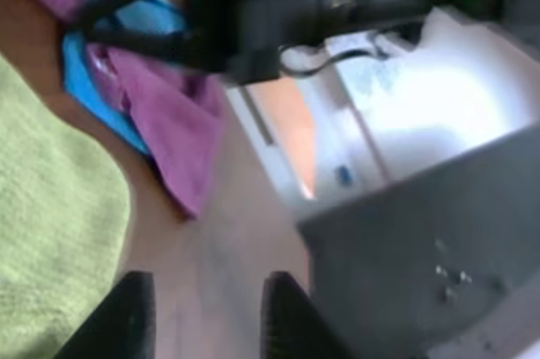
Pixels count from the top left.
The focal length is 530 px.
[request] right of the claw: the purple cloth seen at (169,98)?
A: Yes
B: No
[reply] B
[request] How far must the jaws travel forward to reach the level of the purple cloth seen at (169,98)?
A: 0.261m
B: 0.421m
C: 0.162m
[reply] B
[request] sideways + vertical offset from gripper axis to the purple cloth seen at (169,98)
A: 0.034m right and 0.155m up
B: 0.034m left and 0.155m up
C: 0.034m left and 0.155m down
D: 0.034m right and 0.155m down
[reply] C
